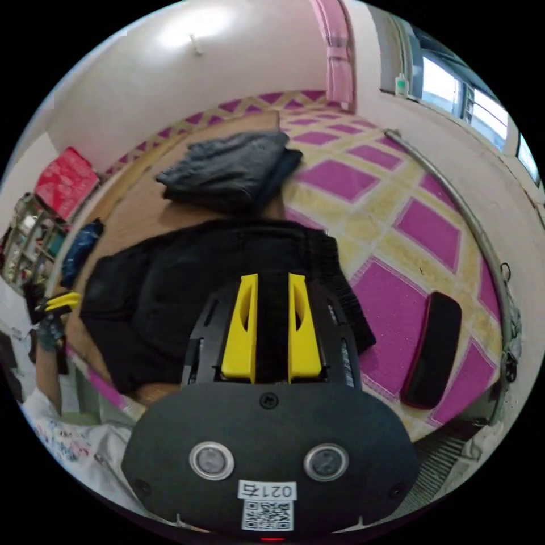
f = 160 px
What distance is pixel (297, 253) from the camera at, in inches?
9.9 inches
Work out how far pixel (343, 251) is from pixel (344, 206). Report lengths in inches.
5.0 inches
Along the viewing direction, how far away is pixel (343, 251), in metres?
0.275 metres
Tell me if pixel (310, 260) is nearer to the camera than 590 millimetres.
yes
